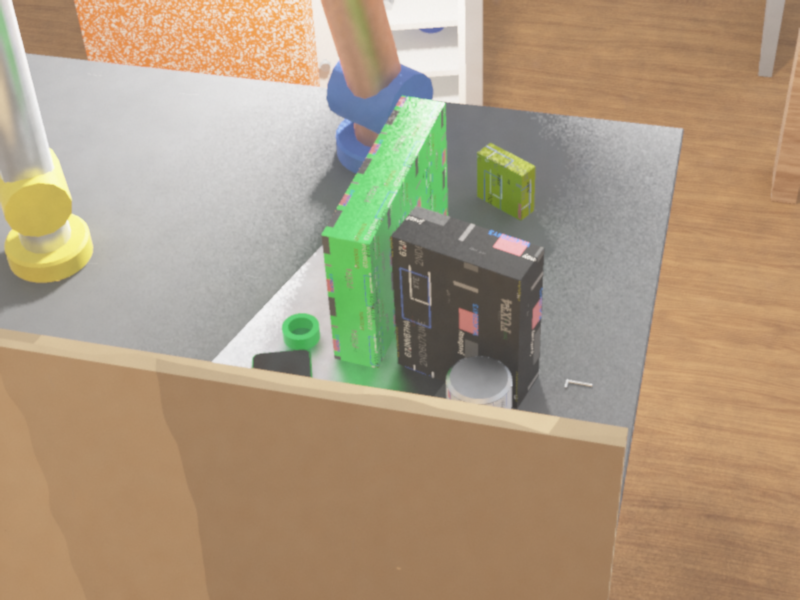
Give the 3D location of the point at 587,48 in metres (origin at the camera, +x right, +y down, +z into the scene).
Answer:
(0.522, -0.700, 3.862)

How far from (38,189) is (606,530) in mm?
945

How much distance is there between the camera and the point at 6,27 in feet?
5.363

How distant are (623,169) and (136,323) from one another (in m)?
0.724

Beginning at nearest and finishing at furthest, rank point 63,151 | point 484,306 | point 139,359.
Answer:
point 139,359, point 484,306, point 63,151

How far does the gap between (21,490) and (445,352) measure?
55.1 centimetres

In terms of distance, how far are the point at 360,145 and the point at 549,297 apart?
1.264 ft

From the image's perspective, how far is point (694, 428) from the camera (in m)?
2.859

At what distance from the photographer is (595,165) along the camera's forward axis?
6.577 ft

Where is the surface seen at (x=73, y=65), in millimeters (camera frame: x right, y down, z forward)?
(-527, -379, 2242)

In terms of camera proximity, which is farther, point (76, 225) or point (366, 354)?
point (76, 225)

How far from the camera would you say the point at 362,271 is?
5.319 ft

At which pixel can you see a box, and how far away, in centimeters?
(466, 297), 158.9 centimeters

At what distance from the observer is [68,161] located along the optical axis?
2061 millimetres

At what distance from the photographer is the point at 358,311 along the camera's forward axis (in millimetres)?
1671

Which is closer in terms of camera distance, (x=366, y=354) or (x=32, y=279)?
(x=366, y=354)

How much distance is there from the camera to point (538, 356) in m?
1.683

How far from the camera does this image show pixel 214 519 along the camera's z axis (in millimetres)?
1289
